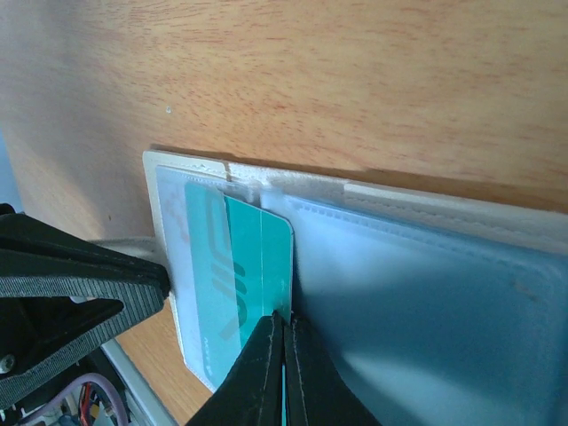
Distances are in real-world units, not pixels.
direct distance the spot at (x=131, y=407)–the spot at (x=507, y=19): 0.36m
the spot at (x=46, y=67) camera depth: 0.22m
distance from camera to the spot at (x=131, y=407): 0.30m
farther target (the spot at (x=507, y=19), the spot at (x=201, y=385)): the spot at (x=201, y=385)
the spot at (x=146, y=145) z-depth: 0.14m
